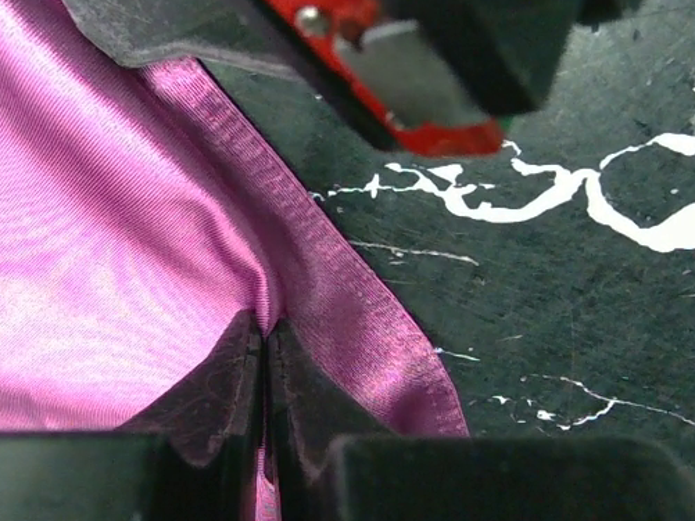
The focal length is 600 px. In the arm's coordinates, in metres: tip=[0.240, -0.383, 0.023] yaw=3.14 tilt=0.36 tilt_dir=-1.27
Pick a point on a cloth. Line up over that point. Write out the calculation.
Cloth: at (0, 212)
Going straight down, the gripper lands at: (266, 313)
Gap right in the image ≈ -0.064 m
Gap up in the image ≈ 0.026 m
Image right, in the arm's axes = (cos(yaw), sin(yaw)) = (cos(3.14), sin(3.14)) = (-1.000, 0.002)
Image up, in the arm's axes = (-sin(yaw), cos(yaw)) = (-0.002, -1.000)
Move = gap right × image right + gap up × image up = -0.064 × (-1.000, 0.002) + 0.026 × (-0.002, -1.000) = (0.064, -0.026) m
New position = tip + move = (0.240, -0.383) + (0.064, -0.026) = (0.304, -0.409) m
Distance to move = √(0.064² + (-0.026)²) = 0.069 m
Lined up to begin with (within 0.02 m)? 0.069 ≥ 0.02, so no
